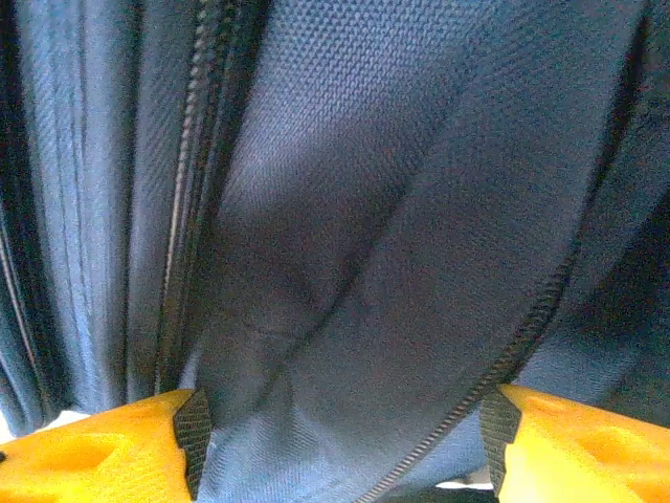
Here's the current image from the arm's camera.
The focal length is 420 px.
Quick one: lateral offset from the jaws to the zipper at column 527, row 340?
It comes to 37 millimetres to the right.

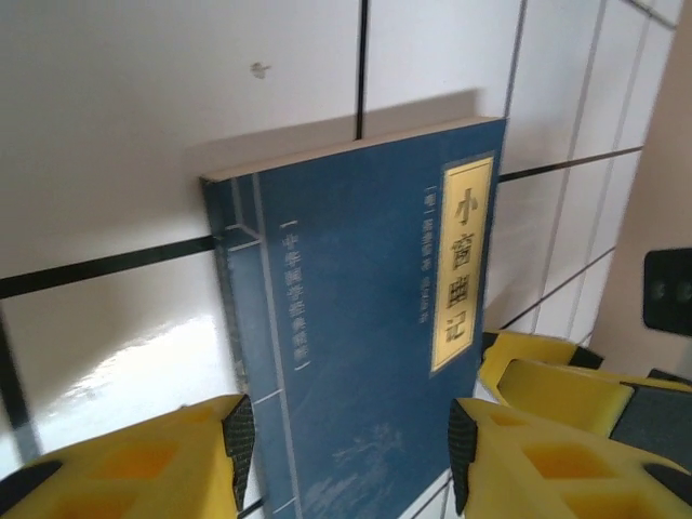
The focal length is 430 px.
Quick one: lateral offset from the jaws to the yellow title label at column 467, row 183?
It comes to 46 millimetres to the right.

